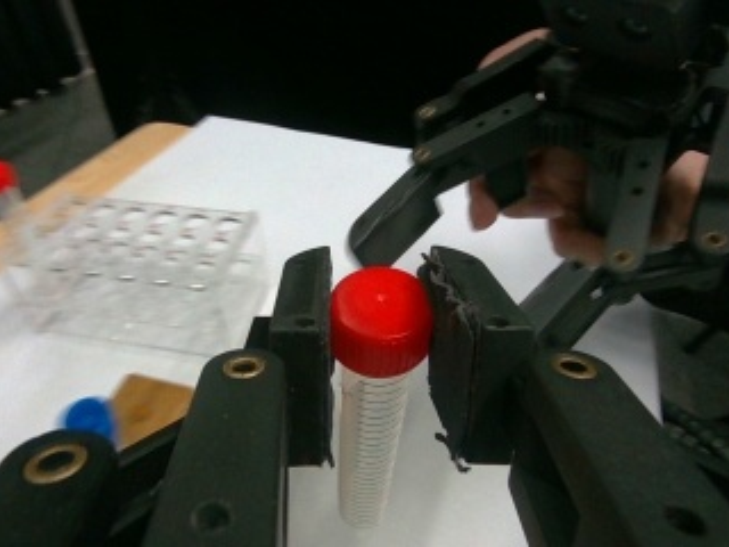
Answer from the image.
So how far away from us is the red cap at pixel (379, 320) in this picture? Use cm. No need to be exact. Close to 9cm.
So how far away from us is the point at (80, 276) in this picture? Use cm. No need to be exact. Close to 30cm.
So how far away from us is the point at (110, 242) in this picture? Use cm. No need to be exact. Close to 32cm.
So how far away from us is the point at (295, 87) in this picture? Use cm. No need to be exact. Close to 112cm.
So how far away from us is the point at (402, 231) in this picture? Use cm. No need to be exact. Close to 19cm.
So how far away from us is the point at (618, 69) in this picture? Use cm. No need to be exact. Close to 18cm.
